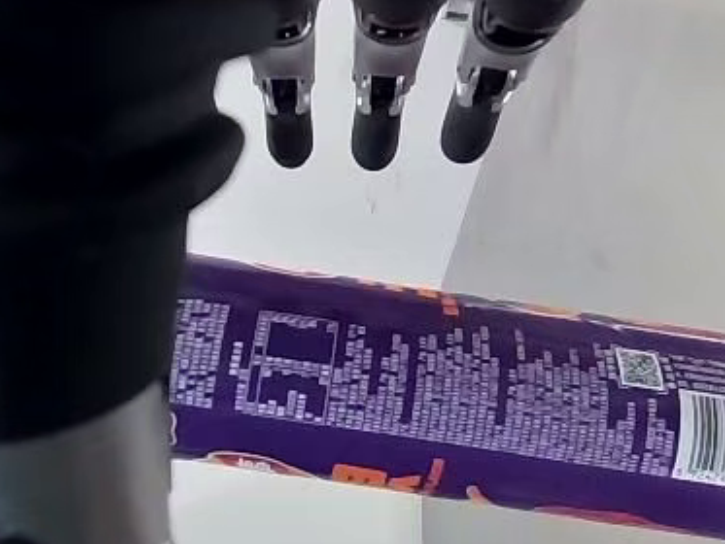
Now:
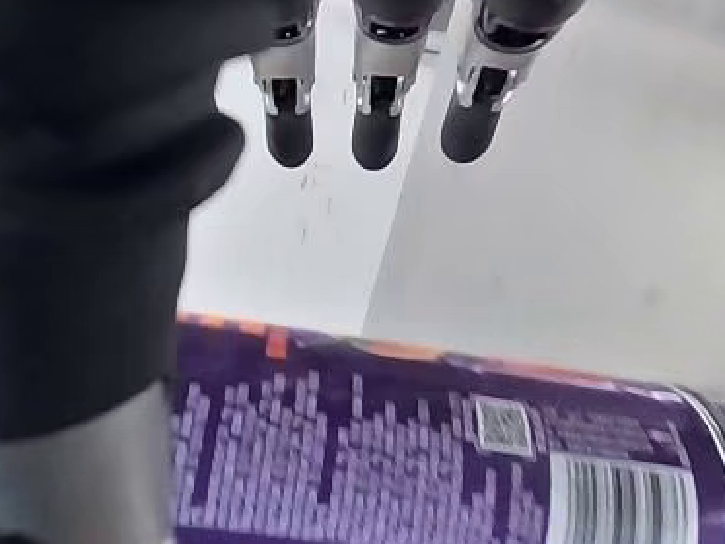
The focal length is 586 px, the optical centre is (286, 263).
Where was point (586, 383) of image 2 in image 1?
[706, 338]
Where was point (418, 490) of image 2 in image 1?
[573, 415]
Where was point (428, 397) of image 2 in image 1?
[576, 347]
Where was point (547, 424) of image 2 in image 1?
[675, 368]
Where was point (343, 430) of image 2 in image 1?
[512, 370]
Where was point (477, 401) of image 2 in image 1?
[617, 350]
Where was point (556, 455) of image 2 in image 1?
[684, 391]
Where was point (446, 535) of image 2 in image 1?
[595, 450]
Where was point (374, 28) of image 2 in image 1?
on the gripper
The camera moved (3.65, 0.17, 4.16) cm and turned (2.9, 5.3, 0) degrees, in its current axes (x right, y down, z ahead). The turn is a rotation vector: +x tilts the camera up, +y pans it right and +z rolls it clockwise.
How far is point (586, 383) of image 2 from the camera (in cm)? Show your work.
Match in image 1: (706, 338)
Lens distortion: small
Without the rotation = (706, 338) rotated by (-2.9, -5.3, 0) degrees = (632, 363)
Parallax in x = 632 - 586 = 46 px
Pixels from centre = 632 - 286 = 346 px
Depth = (focal length · move right - pixels from centre · move ahead) / parallax = (586 · 3.65 - 346 · 4.16) / 46 = (2138.9 - 1439.36) / 46 = 699.54 / 46 = 15.2 cm
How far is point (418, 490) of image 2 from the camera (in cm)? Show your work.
Match in image 1: (573, 415)
Lens distortion: small
Without the rotation = (573, 415) rotated by (-2.9, -5.3, 0) degrees = (512, 440)
Parallax in x = 512 - 418 = 94 px
Pixels from centre = 512 - 286 = 226 px
Depth = (focal length · move right - pixels from centre · move ahead) / parallax = (586 · 3.65 - 226 · 4.16) / 94 = (2138.9 - 940.16) / 94 = 1198.74 / 94 = 12.8 cm
